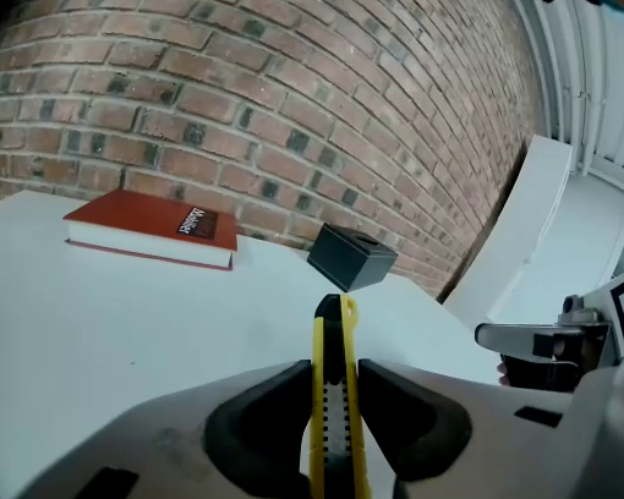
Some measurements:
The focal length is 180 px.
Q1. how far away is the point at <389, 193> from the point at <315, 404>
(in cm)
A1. 53.8 centimetres

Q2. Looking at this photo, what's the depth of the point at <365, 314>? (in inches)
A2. 11.6 inches

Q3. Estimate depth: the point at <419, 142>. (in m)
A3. 0.454 metres

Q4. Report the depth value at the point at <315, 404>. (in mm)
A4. 79 millimetres

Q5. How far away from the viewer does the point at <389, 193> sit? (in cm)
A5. 50.2 centimetres

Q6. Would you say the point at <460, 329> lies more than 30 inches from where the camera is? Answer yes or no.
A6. no

